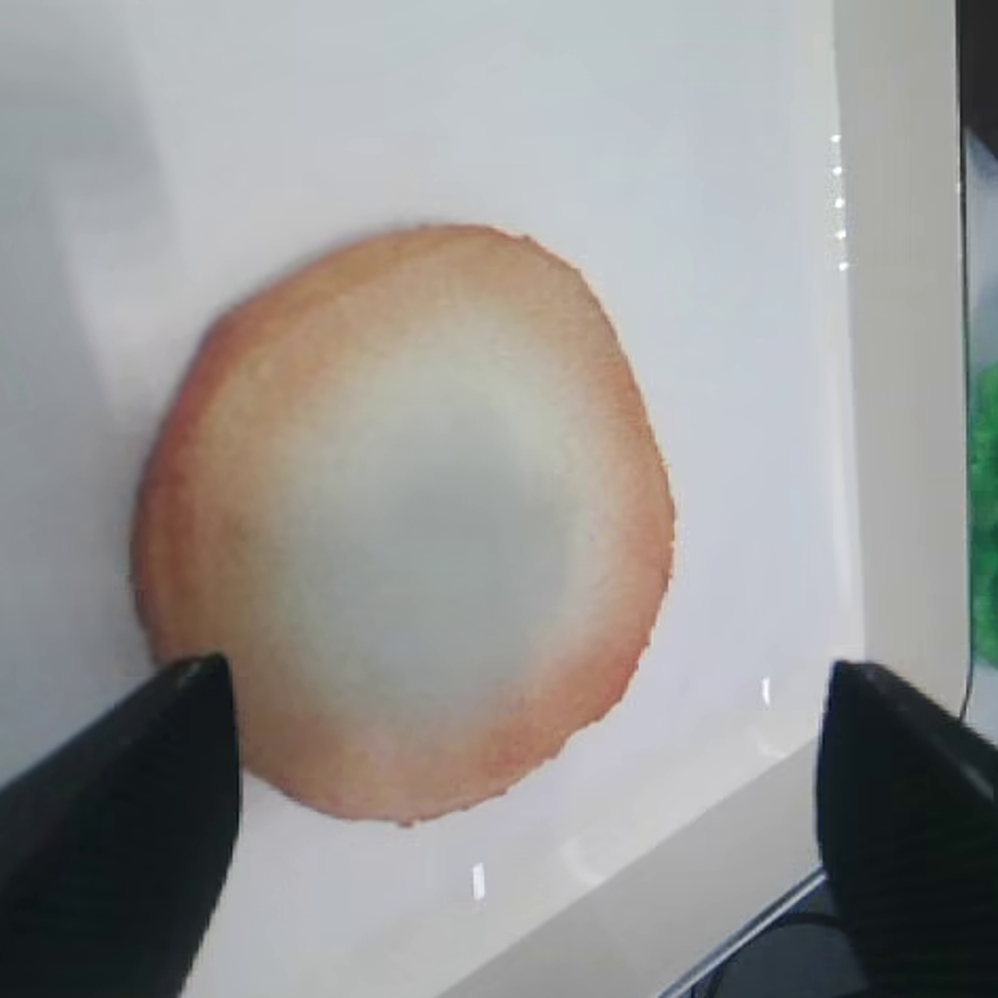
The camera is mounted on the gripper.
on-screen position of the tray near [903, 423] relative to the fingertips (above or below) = above
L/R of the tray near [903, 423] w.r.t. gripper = right
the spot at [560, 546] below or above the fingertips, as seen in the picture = above
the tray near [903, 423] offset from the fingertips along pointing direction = 12.7 centimeters
